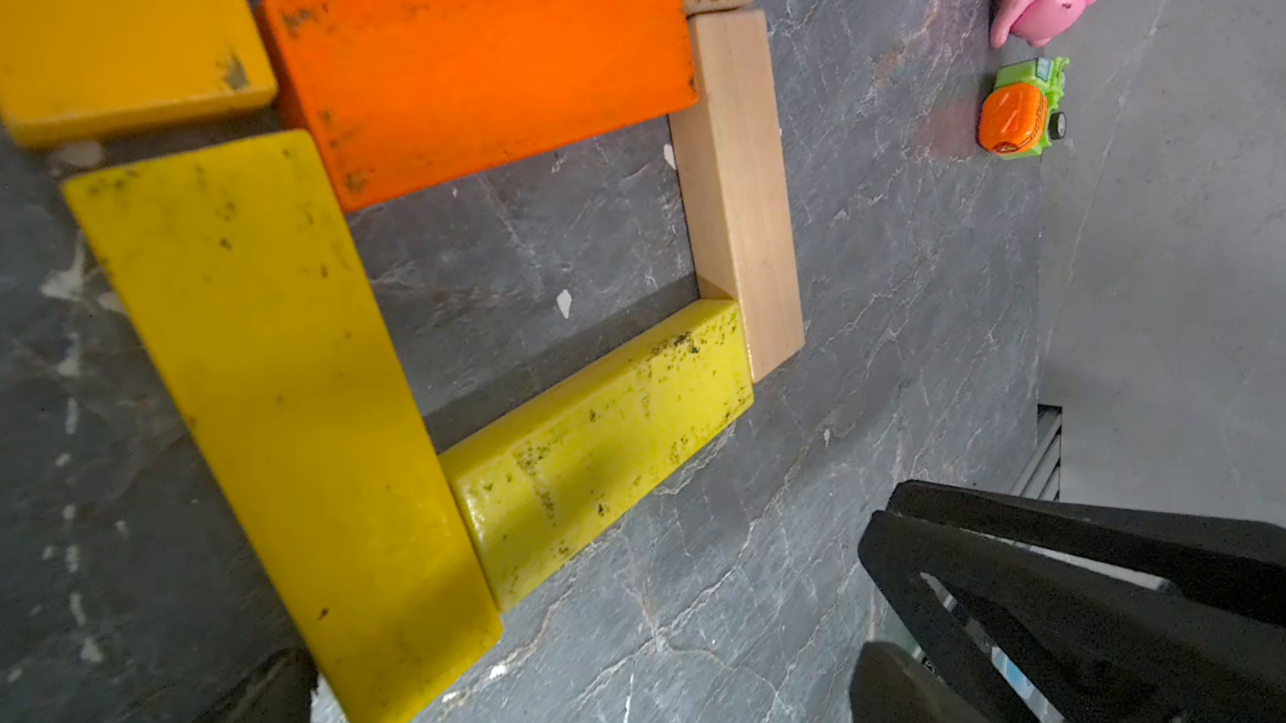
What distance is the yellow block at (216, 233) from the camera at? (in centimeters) About 7.5 centimeters.
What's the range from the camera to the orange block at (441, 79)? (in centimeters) About 9.4 centimeters.
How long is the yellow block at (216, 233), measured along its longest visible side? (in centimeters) About 8.8 centimeters.
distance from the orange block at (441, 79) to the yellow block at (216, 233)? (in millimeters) About 42 millimeters.
